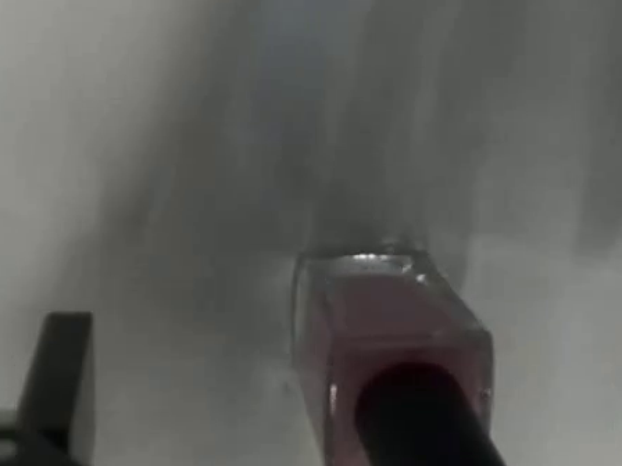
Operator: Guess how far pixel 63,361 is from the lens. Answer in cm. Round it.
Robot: That's 14 centimetres.
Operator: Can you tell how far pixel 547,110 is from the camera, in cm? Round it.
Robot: Roughly 20 centimetres from the viewpoint.
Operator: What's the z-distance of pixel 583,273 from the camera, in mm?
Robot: The depth is 215 millimetres.
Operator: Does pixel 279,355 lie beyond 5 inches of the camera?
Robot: yep
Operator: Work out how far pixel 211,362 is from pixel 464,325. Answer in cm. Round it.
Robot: Just about 6 centimetres.
